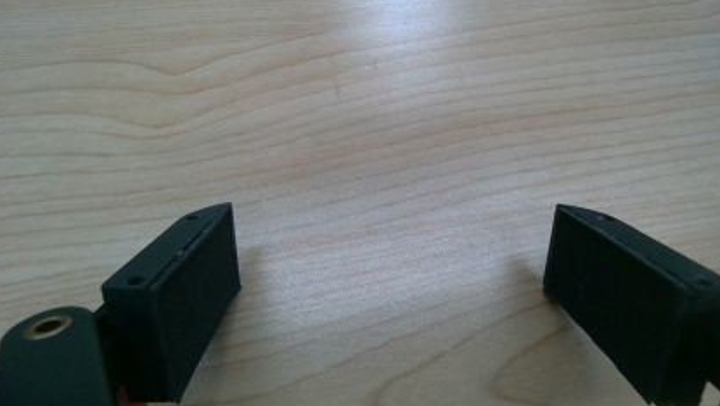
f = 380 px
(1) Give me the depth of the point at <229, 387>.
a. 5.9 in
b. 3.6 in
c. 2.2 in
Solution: b. 3.6 in
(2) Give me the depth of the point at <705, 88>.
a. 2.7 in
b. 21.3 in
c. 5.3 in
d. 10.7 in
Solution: c. 5.3 in
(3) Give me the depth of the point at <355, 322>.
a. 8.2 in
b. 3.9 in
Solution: b. 3.9 in
